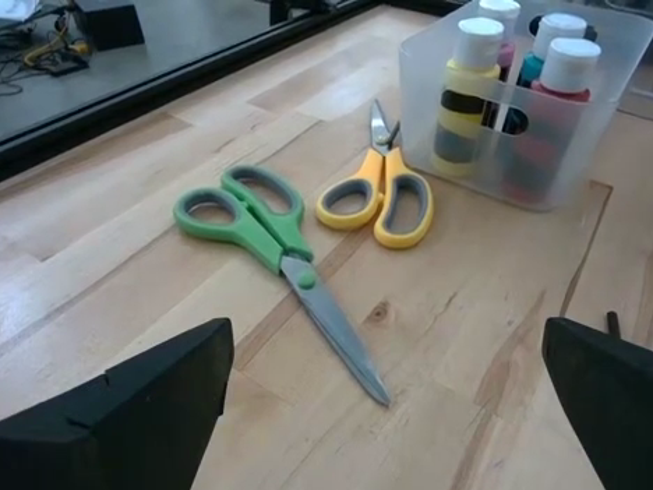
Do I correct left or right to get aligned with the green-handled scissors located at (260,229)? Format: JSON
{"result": "left"}

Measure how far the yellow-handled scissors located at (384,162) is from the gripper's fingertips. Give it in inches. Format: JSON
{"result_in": 9.6}

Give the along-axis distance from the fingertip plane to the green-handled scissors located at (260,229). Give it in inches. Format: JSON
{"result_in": 6.6}

